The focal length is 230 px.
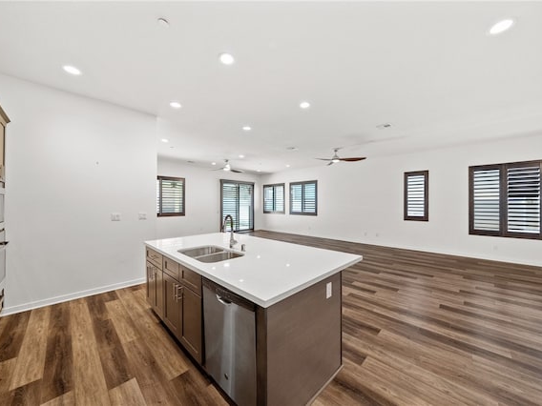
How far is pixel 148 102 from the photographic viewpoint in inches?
128

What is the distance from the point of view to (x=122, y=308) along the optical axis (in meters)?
2.84

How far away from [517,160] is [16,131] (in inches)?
340

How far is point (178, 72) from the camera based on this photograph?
99.1 inches

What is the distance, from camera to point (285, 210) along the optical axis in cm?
993

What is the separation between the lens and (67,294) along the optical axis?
3015 millimetres

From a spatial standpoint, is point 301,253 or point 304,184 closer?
point 301,253

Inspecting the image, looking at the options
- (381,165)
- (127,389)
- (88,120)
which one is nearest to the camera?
(127,389)

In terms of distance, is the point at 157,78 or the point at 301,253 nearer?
the point at 301,253

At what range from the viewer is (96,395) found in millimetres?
1591

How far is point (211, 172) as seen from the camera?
347 inches

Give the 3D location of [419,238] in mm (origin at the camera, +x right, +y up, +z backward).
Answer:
(4084, -983, -6307)

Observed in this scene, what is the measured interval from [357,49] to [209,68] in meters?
1.49

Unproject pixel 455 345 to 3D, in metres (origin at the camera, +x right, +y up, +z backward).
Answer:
(1.74, -1.34, -2.16)

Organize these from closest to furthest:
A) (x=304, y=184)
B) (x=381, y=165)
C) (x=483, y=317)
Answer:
(x=483, y=317) → (x=381, y=165) → (x=304, y=184)

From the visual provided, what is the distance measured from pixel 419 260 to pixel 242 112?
197 inches

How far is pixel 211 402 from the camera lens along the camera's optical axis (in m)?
1.55

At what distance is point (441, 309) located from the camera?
288 cm

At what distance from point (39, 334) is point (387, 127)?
18.3 ft

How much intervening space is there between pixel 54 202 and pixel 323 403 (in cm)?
371

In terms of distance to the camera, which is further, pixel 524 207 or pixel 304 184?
pixel 304 184

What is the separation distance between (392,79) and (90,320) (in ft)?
14.4

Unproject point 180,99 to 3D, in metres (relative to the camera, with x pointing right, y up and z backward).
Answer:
(-1.26, 1.45, -3.18)
